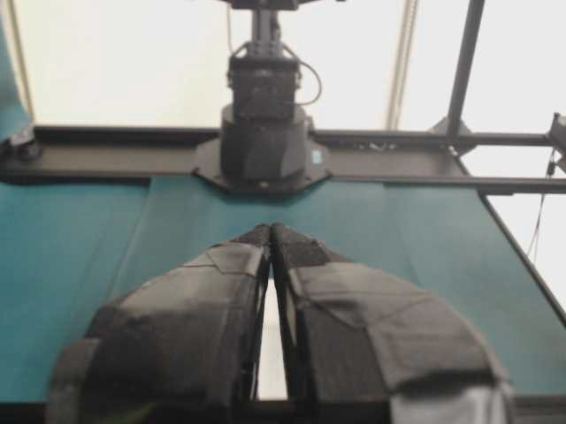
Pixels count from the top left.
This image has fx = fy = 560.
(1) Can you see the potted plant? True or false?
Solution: False.
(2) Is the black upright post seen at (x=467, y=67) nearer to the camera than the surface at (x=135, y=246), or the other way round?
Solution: The surface at (x=135, y=246).
